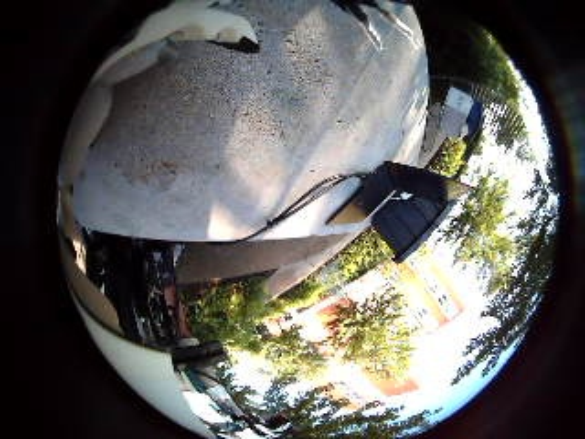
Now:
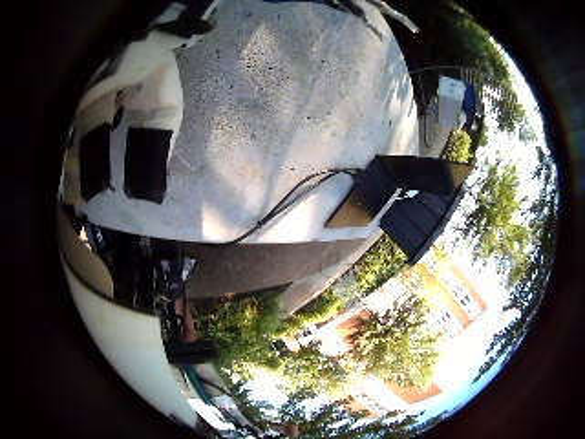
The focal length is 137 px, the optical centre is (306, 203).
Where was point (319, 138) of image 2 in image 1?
[343, 142]
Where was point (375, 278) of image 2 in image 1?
[357, 269]
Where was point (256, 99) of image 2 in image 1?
[294, 93]
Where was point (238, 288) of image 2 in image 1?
[225, 273]
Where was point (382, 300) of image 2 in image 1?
[363, 290]
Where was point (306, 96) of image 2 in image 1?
[342, 98]
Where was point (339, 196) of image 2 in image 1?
[345, 197]
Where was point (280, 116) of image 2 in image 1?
[314, 116]
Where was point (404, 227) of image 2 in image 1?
[395, 227]
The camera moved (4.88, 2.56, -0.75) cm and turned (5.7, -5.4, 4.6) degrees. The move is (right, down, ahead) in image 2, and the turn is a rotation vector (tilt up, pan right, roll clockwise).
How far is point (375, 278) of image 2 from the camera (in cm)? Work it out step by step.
Same point in image 1: (357, 269)
Lens distortion: too large to triangulate
Depth ≈ 374.5 cm
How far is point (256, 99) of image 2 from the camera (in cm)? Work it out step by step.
Same point in image 1: (294, 93)
Lens distortion: too large to triangulate
Depth ≈ 13.0 cm
